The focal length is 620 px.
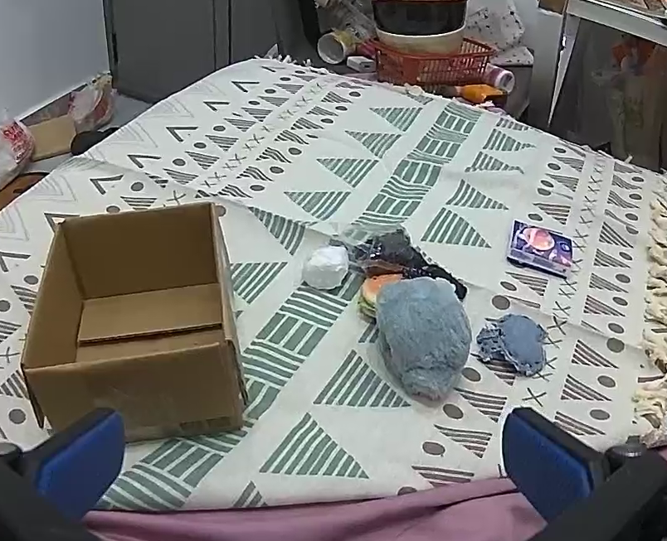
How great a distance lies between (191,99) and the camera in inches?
35.65

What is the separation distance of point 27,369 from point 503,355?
0.396m

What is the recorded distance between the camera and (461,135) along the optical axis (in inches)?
33.81

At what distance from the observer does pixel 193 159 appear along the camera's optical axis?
0.793 meters

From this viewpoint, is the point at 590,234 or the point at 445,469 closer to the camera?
the point at 445,469

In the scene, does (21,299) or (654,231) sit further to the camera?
(654,231)

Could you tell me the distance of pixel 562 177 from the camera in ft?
2.559

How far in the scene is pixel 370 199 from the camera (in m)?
0.731

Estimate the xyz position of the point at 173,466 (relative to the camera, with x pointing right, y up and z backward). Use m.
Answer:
(-0.119, -0.147, -0.437)

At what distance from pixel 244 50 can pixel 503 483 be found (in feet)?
4.875

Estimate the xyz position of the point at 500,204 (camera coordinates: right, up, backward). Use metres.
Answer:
(0.202, 0.080, -0.726)

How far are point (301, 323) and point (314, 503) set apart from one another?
19.1 centimetres

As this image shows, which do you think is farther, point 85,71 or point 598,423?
point 85,71

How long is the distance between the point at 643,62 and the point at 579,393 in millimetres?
816

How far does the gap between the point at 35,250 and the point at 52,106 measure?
4.208ft

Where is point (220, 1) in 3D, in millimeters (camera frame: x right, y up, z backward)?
(-312, 752, -1589)

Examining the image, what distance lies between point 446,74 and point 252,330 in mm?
621

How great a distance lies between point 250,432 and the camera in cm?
46.8

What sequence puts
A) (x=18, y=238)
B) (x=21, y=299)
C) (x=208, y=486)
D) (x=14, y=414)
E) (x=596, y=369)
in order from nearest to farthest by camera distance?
1. (x=208, y=486)
2. (x=14, y=414)
3. (x=596, y=369)
4. (x=21, y=299)
5. (x=18, y=238)

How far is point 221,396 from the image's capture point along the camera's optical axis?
0.435 metres

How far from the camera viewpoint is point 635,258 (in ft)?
2.205

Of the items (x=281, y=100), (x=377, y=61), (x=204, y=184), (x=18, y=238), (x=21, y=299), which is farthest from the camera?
(x=377, y=61)

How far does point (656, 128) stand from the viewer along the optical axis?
106.5cm
